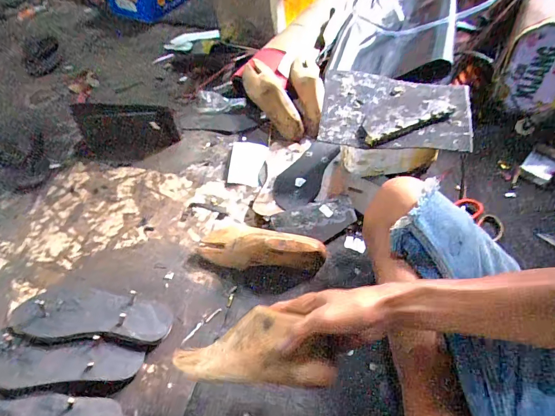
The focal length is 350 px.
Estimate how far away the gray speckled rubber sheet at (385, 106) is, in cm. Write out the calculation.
Edges: (322, 107), (472, 126)
True size: about 28.5 cm
Size in pixels = sqrt((472 - 322)^2 + (126 - 107)^2) = 151 px
Distance = focal length * true size / size in pixels = 350 * 28.5 / 151 = 66.1 cm
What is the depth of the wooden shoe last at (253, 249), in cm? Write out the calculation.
Edges: (200, 240), (323, 263)
True size: about 21.9 cm
Size in pixels = sqrt((323 - 200)^2 + (263 - 240)^2) = 125 px
Distance = focal length * true size / size in pixels = 350 * 21.9 / 125 = 61.3 cm
